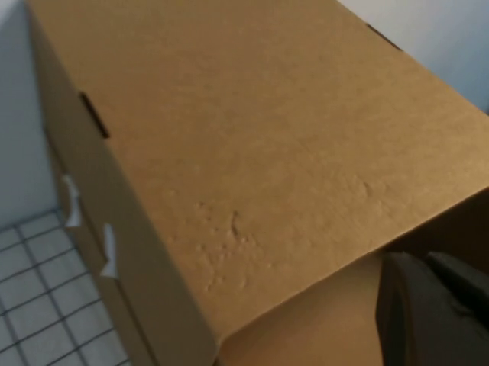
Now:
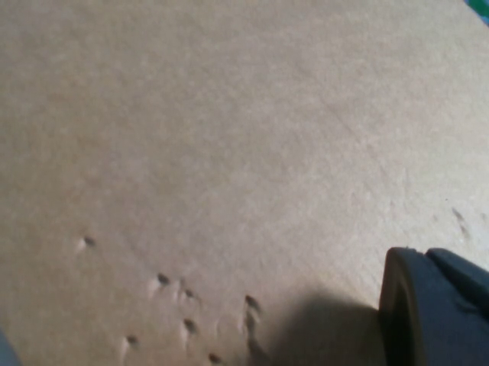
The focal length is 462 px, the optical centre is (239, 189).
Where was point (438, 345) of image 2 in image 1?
on the gripper
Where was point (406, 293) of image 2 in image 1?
on the gripper
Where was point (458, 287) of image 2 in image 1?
on the gripper
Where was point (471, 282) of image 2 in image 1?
on the gripper
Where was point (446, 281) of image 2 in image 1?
on the gripper
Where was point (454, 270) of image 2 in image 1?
on the gripper
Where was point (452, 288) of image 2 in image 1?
on the gripper
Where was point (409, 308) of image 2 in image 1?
on the gripper
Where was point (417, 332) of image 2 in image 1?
on the gripper
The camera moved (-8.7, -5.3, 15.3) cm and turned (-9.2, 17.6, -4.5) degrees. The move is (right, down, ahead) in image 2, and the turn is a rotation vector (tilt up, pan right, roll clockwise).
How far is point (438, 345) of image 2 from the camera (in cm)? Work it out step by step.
Same point in image 1: it moves with the camera, so can't triangulate
Depth ≈ 7.0 cm
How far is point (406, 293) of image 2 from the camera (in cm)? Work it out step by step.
Same point in image 1: it moves with the camera, so can't triangulate
Depth ≈ 9.2 cm
